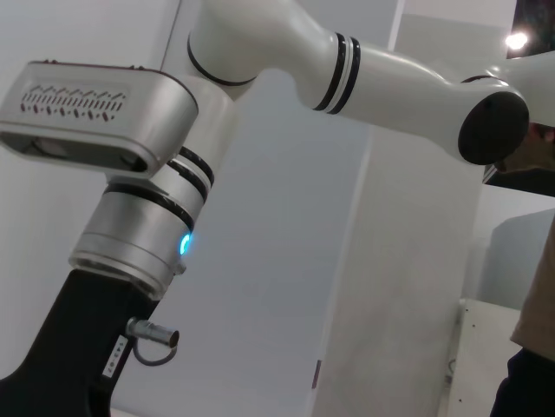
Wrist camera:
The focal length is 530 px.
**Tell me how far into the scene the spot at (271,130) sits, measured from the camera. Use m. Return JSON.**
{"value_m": 0.88}

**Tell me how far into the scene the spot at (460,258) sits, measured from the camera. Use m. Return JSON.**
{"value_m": 1.66}

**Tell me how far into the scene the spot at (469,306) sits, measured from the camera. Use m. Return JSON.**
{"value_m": 1.62}

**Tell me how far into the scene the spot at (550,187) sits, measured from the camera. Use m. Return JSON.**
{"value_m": 3.29}

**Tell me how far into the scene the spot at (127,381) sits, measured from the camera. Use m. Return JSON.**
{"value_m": 0.84}

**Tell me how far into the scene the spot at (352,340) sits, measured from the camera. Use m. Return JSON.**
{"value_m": 1.63}

